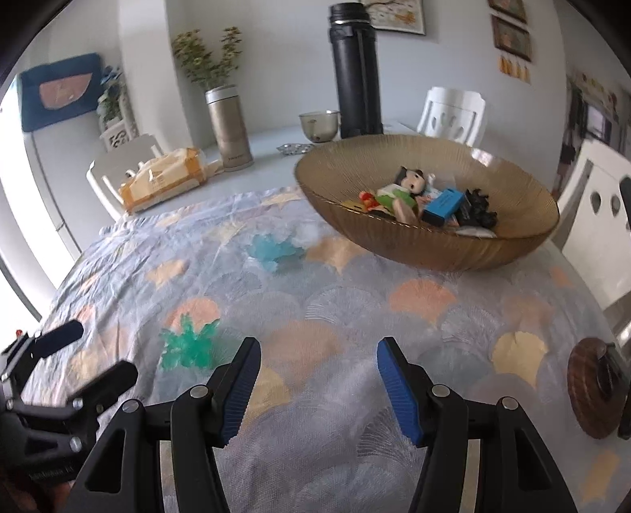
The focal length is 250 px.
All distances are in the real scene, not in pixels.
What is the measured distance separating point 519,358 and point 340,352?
13.2 centimetres

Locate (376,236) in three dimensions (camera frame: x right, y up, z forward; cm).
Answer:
(3.8, 1.3, 15.2)

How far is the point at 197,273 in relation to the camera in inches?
9.29

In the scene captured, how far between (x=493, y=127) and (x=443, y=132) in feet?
1.748

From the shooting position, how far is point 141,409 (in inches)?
2.27

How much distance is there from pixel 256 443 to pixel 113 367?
0.094 m

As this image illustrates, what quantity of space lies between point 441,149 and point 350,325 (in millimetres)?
281

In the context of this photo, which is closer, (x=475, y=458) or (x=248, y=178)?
(x=475, y=458)

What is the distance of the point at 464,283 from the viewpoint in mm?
182

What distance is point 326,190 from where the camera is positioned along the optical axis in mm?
268

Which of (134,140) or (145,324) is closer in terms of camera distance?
(145,324)

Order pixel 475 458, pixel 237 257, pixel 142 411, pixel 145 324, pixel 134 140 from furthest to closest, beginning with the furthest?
pixel 134 140 > pixel 237 257 > pixel 145 324 > pixel 475 458 > pixel 142 411

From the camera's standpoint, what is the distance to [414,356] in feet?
0.460

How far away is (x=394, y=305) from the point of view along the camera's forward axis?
0.578 feet

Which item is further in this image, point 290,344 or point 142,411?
point 290,344

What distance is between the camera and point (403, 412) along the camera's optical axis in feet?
0.235

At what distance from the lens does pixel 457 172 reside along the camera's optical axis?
267 mm

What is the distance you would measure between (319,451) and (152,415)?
89mm

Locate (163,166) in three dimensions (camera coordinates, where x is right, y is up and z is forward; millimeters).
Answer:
(-317, 198, 427)

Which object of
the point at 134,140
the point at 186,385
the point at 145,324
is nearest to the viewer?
the point at 186,385

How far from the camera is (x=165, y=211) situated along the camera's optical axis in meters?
0.394

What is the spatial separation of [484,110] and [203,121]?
970mm

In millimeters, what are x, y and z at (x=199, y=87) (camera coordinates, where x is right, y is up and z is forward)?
(-460, 692, 748)
